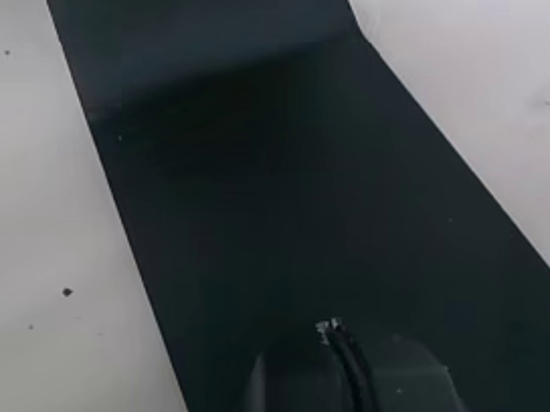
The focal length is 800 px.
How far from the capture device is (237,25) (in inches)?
5.83

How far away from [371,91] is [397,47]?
14 mm

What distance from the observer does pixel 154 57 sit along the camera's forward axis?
0.474 ft

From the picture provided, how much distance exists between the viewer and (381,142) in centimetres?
13.2

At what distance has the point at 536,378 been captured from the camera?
0.334 ft

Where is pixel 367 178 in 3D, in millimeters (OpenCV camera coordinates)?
(14, -4, 127)

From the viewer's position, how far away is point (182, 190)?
127 millimetres

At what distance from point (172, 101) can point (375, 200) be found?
0.04m

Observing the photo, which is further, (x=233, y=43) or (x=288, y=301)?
(x=233, y=43)

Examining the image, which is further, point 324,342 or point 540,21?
point 540,21

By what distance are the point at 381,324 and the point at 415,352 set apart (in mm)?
21

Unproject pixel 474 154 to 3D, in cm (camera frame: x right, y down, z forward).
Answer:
(3.2, -0.8, 13.2)

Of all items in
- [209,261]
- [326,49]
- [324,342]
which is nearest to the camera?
[324,342]

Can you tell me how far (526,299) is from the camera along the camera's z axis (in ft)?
0.36

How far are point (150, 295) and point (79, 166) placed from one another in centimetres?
3.0

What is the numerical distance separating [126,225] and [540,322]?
0.204ft

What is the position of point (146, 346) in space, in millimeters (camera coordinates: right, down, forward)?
(-18, 20, 110)

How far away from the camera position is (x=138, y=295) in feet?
0.38

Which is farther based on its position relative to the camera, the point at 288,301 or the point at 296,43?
the point at 296,43

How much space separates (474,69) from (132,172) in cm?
6.3

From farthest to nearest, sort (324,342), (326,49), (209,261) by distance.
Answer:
(326,49), (209,261), (324,342)

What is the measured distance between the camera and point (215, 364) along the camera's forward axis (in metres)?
0.11

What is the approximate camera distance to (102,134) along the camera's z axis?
0.449 ft
